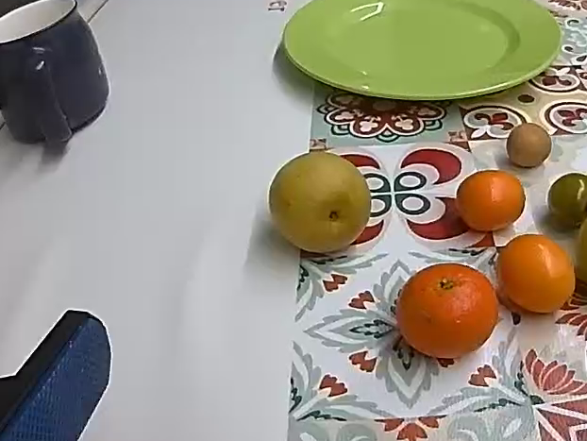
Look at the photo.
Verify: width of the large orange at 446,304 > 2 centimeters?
Yes
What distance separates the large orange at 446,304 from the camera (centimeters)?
22.1 centimeters
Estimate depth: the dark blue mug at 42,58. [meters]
0.353 meters
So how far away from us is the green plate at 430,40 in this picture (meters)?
0.465 meters
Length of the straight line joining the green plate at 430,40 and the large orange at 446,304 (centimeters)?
28.8 centimeters
